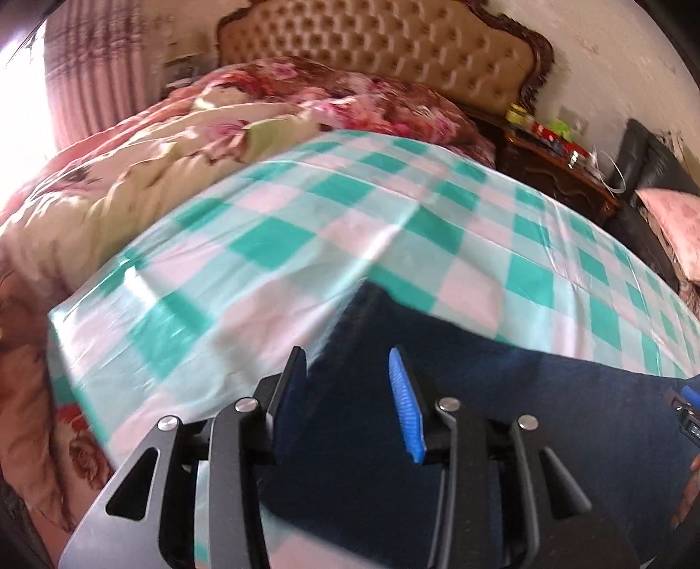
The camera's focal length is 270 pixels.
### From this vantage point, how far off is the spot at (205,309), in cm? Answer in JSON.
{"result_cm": 17.9}

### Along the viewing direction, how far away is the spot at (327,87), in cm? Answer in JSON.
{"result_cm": 90.5}

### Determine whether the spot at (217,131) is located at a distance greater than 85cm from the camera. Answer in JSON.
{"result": false}

